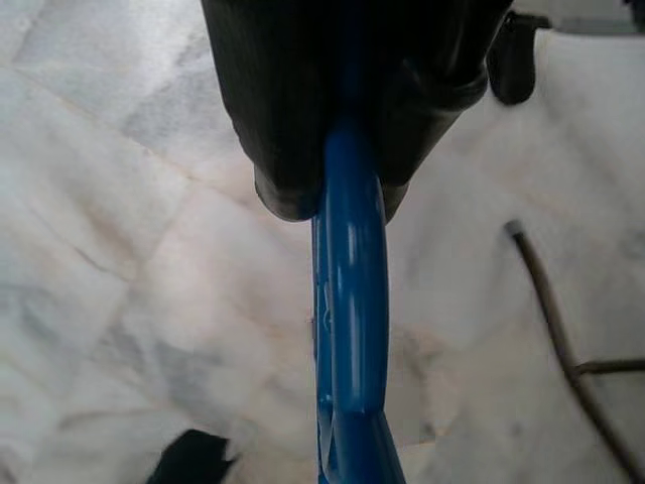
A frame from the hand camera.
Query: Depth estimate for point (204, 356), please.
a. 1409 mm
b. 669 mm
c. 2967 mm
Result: b. 669 mm
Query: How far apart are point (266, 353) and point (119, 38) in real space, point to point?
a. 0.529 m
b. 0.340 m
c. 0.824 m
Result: a. 0.529 m
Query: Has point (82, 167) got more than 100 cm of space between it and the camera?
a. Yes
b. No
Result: b. No
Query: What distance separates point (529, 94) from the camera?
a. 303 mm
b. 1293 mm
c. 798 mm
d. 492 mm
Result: d. 492 mm
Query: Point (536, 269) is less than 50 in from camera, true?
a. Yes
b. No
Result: a. Yes
